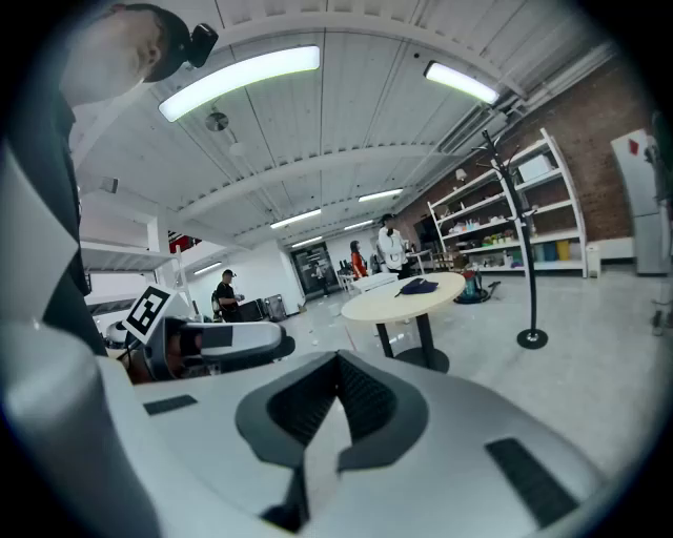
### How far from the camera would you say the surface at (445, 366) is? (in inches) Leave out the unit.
42.0

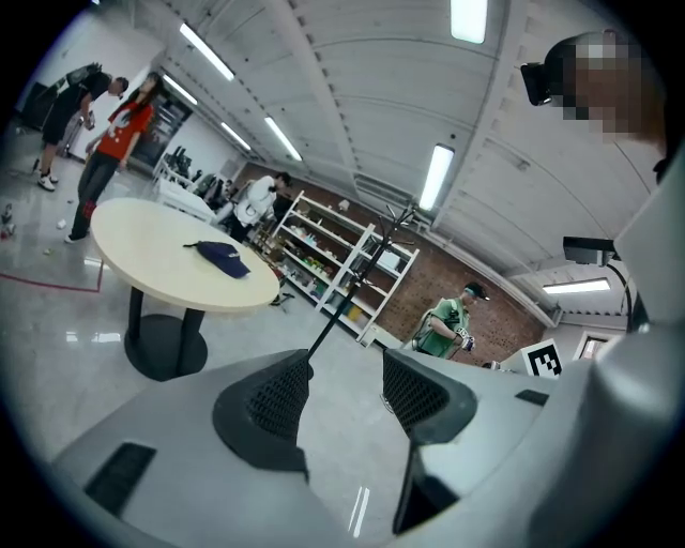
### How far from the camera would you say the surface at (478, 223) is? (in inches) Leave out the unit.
86.6

